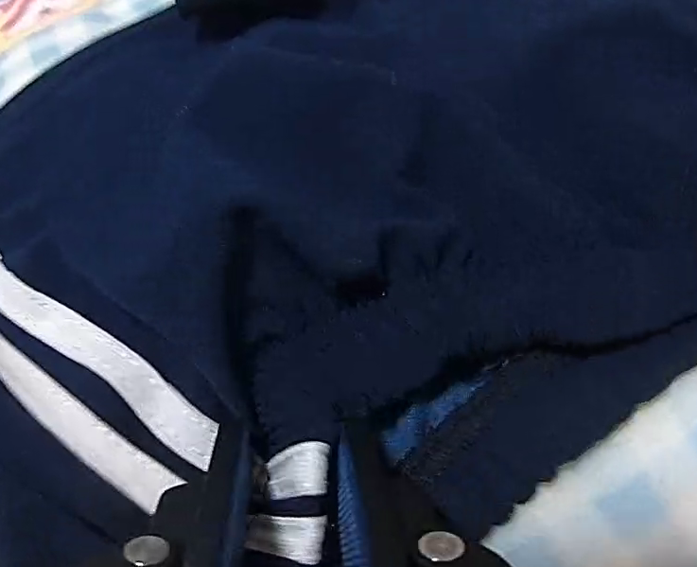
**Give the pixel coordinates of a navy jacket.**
column 443, row 132

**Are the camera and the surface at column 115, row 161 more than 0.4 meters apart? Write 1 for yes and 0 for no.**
0

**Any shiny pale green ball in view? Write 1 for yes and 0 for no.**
0

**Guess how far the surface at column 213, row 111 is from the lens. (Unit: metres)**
0.157 meters, roughly.

